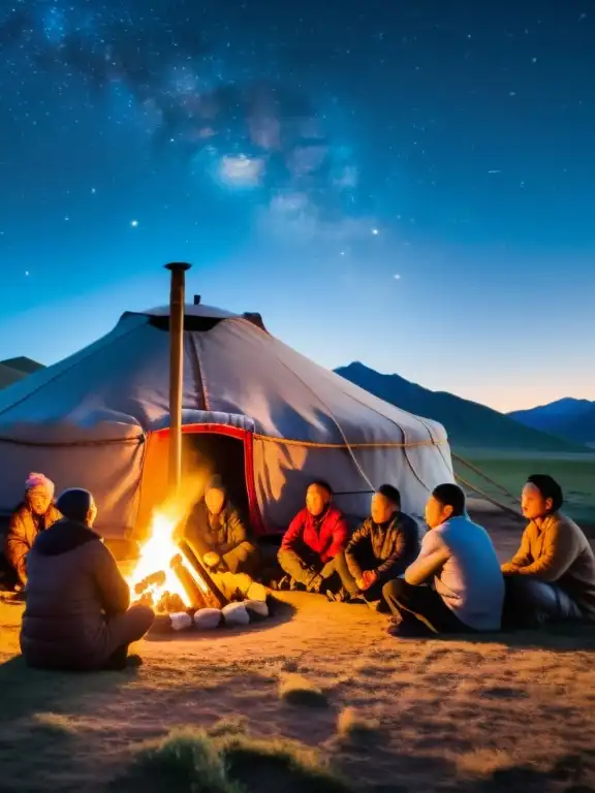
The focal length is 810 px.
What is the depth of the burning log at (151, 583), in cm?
588.7
